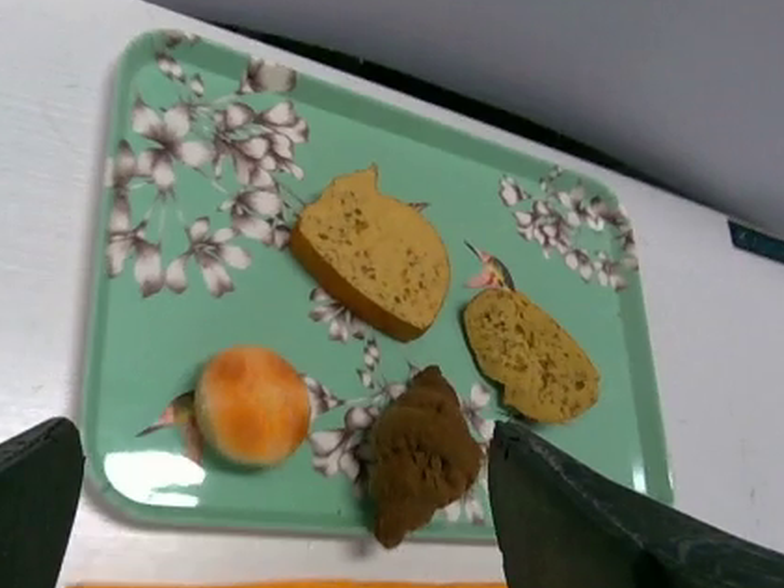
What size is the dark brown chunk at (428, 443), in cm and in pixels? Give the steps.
Actual span ≈ 7.5 cm
Edges: (365, 492), (463, 417)
Span in pixels = √((463 - 365)² + (492 - 417)²) = 123 px
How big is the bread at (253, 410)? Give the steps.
Actual span ≈ 6.4 cm
Edges: (253, 347), (253, 466)
Span in pixels = 466 - 347 = 119 px
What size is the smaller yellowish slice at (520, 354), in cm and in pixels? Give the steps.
Actual span ≈ 11.0 cm
Edges: (466, 306), (586, 412)
Span in pixels = √((586 - 466)² + (412 - 306)²) = 160 px
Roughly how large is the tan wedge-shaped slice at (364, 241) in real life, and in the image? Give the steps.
Actual span ≈ 10.8 cm
Edges: (317, 198), (439, 310)
Span in pixels = √((439 - 317)² + (310 - 198)²) = 166 px
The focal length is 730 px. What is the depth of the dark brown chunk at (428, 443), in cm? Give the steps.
Distance = focal length × actual span / span in pixels = 730 × 7.5 / 123 = 44.5 cm
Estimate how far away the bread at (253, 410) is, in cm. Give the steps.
Distance = focal length × actual span / span in pixels = 730 × 6.4 / 119 = 39.3 cm
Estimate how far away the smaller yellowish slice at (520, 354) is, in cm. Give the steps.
Distance = focal length × actual span / span in pixels = 730 × 11.0 / 160 = 50.2 cm
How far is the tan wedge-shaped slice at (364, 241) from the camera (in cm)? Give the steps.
Distance = focal length × actual span / span in pixels = 730 × 10.8 / 166 = 47.5 cm
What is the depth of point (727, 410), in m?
0.654
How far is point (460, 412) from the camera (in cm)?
45.2
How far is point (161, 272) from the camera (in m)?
0.425
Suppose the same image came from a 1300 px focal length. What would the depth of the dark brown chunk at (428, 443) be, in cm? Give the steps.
Distance = focal length × actual span / span in pixels = 1300 × 7.5 / 123 = 79.3 cm
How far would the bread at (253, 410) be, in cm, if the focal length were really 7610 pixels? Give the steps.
Distance = focal length × actual span / span in pixels = 7610 × 6.4 / 119 = 409.3 cm
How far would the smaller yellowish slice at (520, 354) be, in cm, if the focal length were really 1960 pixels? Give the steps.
Distance = focal length × actual span / span in pixels = 1960 × 11.0 / 160 = 134.8 cm
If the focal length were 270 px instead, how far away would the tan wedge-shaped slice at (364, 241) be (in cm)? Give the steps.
Distance = focal length × actual span / span in pixels = 270 × 10.8 / 166 = 17.6 cm
